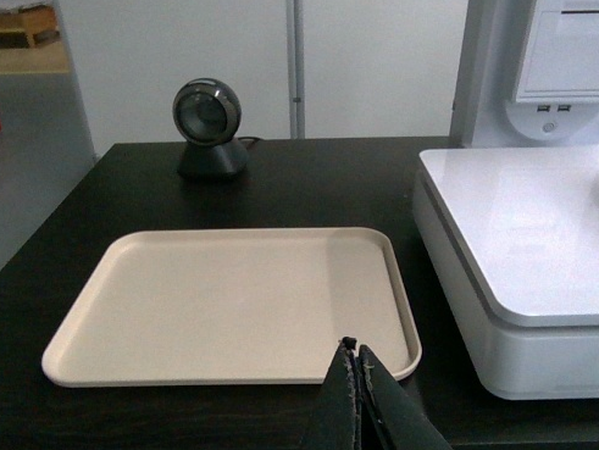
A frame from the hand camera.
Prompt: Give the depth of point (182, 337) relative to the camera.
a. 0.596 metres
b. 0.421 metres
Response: b. 0.421 metres

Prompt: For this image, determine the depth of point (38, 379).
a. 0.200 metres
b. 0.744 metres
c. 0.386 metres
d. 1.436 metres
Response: c. 0.386 metres

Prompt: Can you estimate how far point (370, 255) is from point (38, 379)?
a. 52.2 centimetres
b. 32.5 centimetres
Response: b. 32.5 centimetres

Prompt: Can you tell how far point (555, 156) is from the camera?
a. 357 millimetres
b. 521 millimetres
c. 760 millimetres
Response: b. 521 millimetres

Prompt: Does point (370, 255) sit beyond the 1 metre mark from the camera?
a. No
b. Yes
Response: a. No

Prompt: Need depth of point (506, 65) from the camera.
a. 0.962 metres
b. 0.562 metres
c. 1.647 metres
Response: b. 0.562 metres

